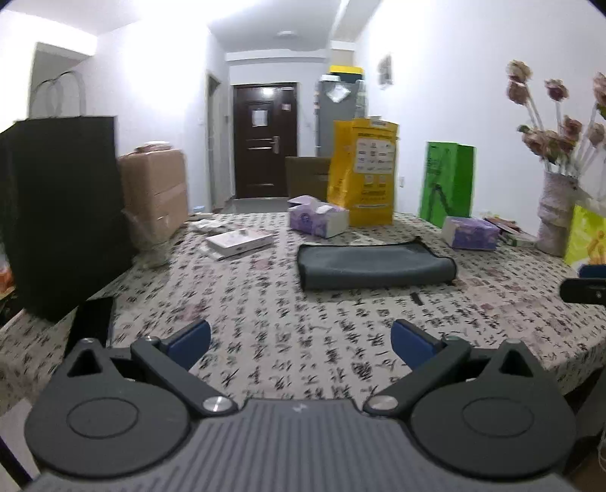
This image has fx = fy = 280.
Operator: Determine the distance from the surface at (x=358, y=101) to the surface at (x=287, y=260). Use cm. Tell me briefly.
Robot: Somewhere around 311 cm.
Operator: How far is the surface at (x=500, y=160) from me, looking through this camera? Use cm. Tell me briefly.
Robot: I'd say 95 cm.
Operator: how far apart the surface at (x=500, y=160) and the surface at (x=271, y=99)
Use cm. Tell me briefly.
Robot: The distance is about 443 cm.
